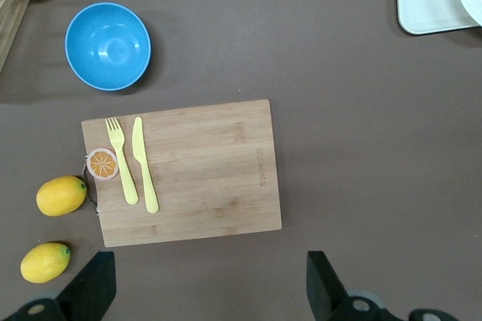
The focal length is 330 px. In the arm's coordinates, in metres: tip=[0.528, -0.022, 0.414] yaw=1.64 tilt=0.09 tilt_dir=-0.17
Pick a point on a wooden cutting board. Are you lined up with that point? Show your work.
Wooden cutting board: at (211, 159)
Going straight down, the gripper lands at: (231, 128)
Error right in the picture ≈ -0.037 m
Error up in the picture ≈ -0.053 m
Picture right, in the arm's axes = (cos(yaw), sin(yaw)) = (cos(1.64), sin(1.64)) = (-0.069, 0.998)
Picture up, in the arm's axes = (-sin(yaw), cos(yaw)) = (-0.998, -0.069)
Move = error right × picture right + error up × picture up = -0.037 × (-0.069, 0.998) + (-0.053) × (-0.998, -0.069) = (0.055, -0.033) m
Target = tip + move = (0.528, -0.022) + (0.055, -0.033) = (0.583, -0.055) m
Length of the move = √(0.055² + (-0.033)²) = 0.064 m
Lined up (within 0.02 m)? 0.064 ≥ 0.02, so no
